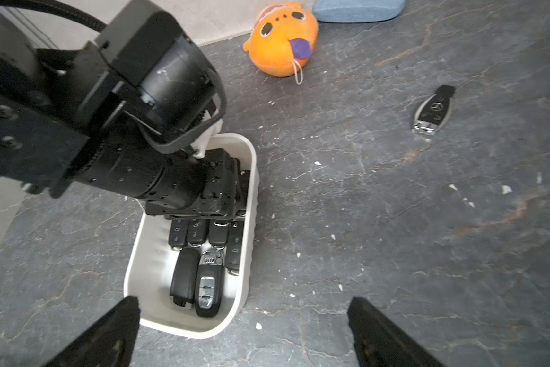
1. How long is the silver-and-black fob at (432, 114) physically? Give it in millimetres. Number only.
75
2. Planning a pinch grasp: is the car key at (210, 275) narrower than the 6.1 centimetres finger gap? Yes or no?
yes
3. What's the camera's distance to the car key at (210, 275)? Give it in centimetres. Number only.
29.7
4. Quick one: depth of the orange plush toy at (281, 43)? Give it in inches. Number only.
13.5
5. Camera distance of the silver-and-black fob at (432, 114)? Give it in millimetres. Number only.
288
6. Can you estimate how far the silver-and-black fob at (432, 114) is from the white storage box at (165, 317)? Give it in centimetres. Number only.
42.9
